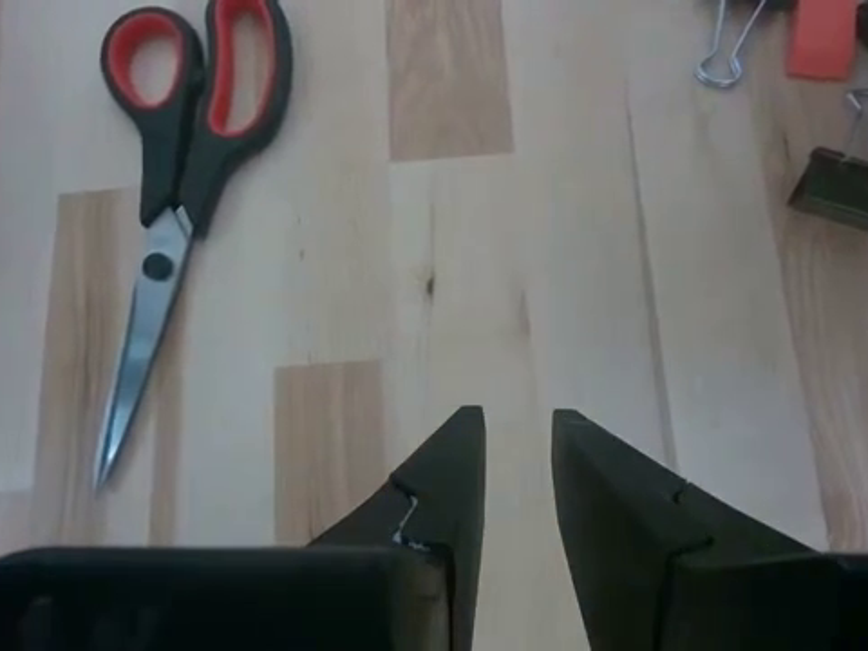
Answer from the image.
Reply with right or left: which side of the small black binder clip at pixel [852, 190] is the scissors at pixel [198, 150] on in the image?

left

Say the robot moves its gripper 2in forward in the direction it's pointing. Would the fingertips end up short of where they'd be level with the scissors? Answer yes or no.

yes

